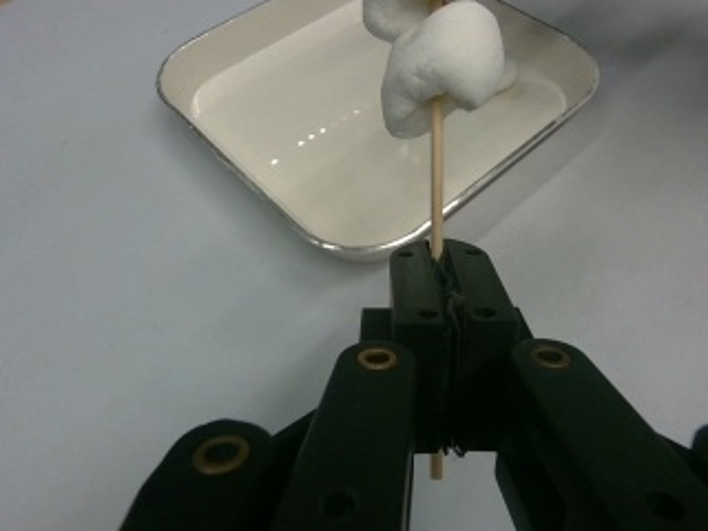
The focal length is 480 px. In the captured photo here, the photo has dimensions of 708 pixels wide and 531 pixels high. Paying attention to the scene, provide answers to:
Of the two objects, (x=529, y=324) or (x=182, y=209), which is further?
(x=182, y=209)

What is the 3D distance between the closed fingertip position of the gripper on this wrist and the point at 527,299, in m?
0.067

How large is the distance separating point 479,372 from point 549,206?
4.92 inches

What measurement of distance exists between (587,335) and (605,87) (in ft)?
0.416

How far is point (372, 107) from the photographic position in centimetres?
21.9

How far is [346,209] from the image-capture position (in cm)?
19.0

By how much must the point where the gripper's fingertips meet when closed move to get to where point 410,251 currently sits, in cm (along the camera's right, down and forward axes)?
(-0.5, -1.1, 0.0)

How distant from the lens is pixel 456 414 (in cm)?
8.1

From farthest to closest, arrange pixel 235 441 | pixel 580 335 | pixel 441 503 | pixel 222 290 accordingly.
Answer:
pixel 222 290 > pixel 580 335 > pixel 441 503 > pixel 235 441

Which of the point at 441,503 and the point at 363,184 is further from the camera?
the point at 363,184

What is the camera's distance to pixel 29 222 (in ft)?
0.676

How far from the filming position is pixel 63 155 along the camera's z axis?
0.225 metres

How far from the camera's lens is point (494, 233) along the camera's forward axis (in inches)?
7.04

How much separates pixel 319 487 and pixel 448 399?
0.119ft

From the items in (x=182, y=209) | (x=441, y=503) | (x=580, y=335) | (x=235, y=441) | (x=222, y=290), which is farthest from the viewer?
(x=182, y=209)

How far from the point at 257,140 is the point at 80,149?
0.269 feet

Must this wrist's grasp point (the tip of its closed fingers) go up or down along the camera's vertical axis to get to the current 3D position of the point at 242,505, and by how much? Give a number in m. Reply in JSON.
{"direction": "down", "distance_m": 0.018}

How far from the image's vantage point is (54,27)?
11.04 inches

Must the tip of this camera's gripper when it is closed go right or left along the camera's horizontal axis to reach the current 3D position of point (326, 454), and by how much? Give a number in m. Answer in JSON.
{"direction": "left", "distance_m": 0.021}

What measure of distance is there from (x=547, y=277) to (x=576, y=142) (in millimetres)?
69

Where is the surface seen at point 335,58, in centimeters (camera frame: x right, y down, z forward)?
(-0.9, -10.2, 23.9)

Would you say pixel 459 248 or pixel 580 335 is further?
pixel 580 335

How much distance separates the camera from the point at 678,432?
13.7cm

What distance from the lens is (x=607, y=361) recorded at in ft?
0.491

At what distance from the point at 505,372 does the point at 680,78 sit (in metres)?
0.215

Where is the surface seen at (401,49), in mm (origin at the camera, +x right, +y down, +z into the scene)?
(12, -55, 121)

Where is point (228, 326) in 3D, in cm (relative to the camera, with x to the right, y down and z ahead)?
(-4.3, 2.1, 17.1)
